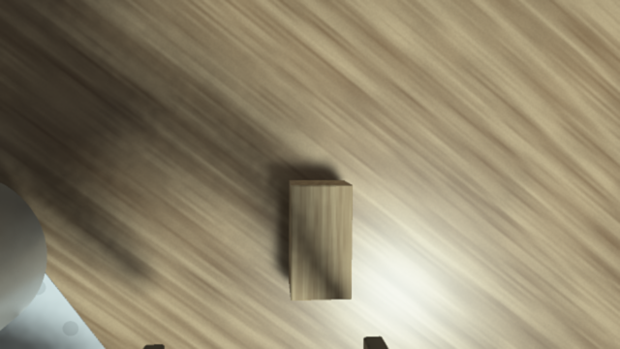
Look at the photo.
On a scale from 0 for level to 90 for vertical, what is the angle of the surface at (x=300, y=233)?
0 degrees.
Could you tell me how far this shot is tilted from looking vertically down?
6 degrees.
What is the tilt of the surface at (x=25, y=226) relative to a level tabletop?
87 degrees.
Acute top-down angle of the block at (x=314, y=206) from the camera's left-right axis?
90 degrees.
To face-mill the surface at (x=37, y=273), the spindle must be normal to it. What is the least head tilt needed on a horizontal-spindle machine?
3 degrees.
